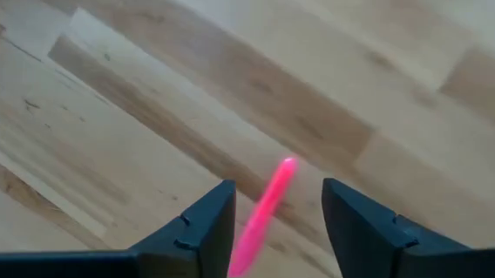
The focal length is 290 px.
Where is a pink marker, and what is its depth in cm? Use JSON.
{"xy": [266, 213], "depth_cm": 19.0}
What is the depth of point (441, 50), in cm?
18.6
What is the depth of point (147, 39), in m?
0.20
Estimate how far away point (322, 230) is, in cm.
19.2
